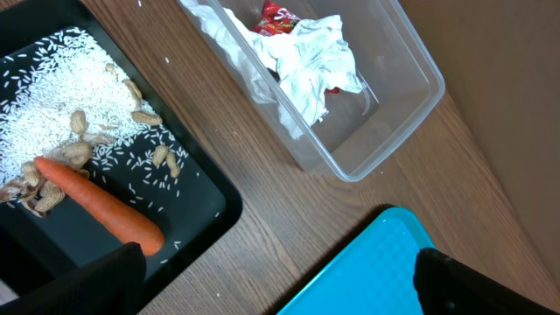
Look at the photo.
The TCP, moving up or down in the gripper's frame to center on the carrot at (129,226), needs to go 0.101 m down.
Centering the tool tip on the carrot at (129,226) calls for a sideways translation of 0.142 m left.
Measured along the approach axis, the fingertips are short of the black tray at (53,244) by 0.131 m.
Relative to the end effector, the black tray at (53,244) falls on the left.
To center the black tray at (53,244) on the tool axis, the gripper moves 0.214 m left and 0.117 m down.
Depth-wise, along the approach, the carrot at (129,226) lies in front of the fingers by 0.138 m.
